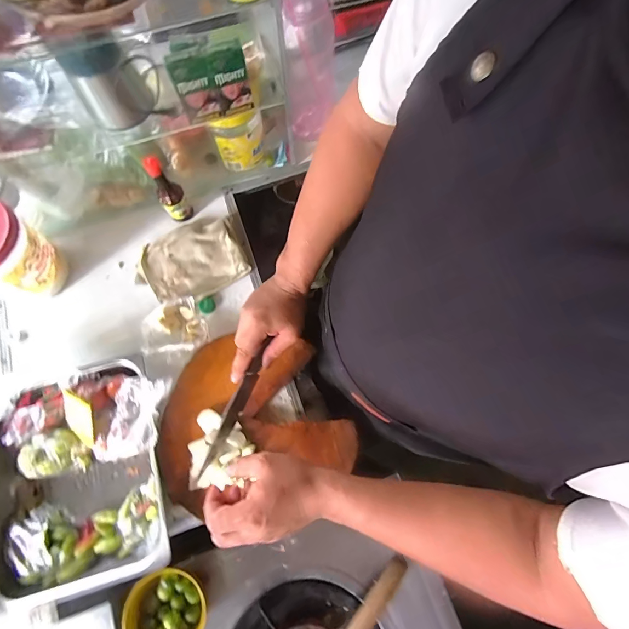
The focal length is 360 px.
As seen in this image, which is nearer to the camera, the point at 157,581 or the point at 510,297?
the point at 510,297

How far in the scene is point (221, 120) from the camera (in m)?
0.61

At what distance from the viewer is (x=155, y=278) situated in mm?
678

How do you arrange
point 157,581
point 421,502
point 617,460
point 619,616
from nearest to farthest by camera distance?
point 617,460, point 619,616, point 421,502, point 157,581

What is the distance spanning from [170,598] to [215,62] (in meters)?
0.80

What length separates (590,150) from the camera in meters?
0.17

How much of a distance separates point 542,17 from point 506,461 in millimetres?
273

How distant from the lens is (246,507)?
0.40 meters

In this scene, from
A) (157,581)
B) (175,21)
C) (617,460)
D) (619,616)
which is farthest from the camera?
(157,581)

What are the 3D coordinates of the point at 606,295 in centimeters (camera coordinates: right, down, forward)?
(14.5, -1.0, 17.9)

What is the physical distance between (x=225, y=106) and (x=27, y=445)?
62.5 cm

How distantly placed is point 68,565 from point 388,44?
77.3 centimetres

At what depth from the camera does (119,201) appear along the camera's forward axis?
2.291 feet

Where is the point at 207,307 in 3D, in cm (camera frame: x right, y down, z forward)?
(-19.9, -1.4, 66.6)

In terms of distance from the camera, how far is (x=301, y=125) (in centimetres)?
76.5

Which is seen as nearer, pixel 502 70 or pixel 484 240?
pixel 502 70

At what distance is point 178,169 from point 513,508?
75.4 centimetres

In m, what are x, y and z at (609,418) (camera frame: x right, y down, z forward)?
(0.154, 0.054, 0.187)

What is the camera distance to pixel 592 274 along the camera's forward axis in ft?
0.59

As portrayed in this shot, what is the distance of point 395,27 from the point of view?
1.015 ft

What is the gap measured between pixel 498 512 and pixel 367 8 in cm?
104.5

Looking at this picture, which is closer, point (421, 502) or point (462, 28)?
point (462, 28)

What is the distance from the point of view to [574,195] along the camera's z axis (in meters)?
0.18
